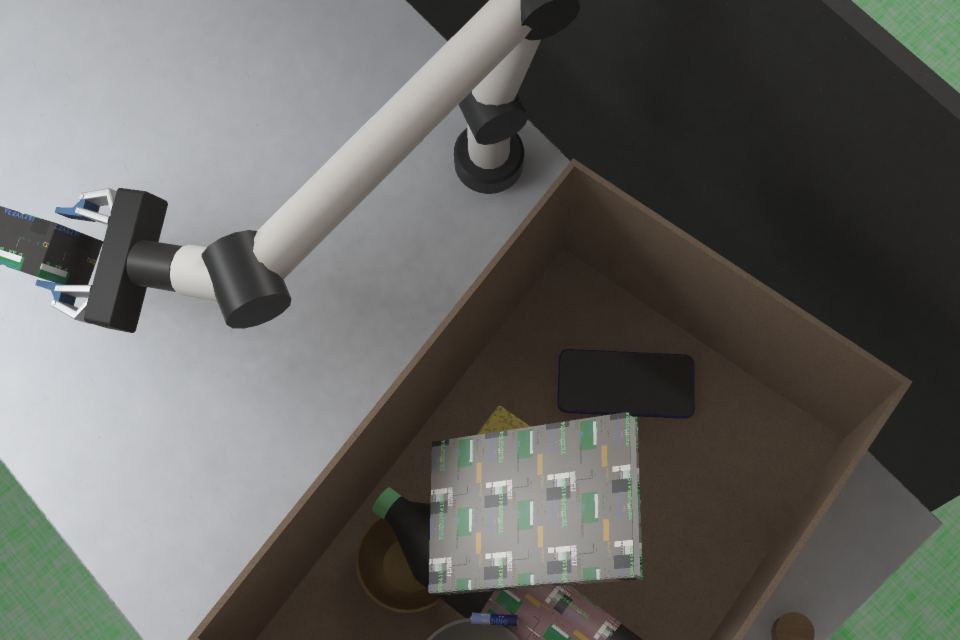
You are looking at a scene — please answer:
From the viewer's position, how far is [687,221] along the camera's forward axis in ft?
5.624

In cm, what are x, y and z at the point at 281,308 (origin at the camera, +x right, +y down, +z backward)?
(-18.7, -1.1, -120.4)

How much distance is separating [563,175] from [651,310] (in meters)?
0.254

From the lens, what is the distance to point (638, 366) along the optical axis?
145.3 centimetres

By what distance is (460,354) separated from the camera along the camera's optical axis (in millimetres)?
1381

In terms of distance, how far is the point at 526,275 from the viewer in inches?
56.19

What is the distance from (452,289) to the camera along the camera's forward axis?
1498 mm

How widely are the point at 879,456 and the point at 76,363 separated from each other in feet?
3.441

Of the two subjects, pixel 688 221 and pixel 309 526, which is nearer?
pixel 309 526

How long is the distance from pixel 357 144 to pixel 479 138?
23.5cm

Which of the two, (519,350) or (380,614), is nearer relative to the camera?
(380,614)

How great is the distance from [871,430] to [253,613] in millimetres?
632

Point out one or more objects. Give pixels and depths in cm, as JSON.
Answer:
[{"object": "book", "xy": [536, 507], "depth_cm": 119.2}, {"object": "phone", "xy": [626, 383], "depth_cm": 144.7}]

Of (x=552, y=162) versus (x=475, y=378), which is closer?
(x=475, y=378)

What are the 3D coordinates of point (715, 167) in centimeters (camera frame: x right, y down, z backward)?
(28.4, -18.4, -154.3)

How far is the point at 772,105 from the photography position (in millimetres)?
1344

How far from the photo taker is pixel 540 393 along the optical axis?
145.2 cm

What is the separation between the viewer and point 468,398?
1450 mm
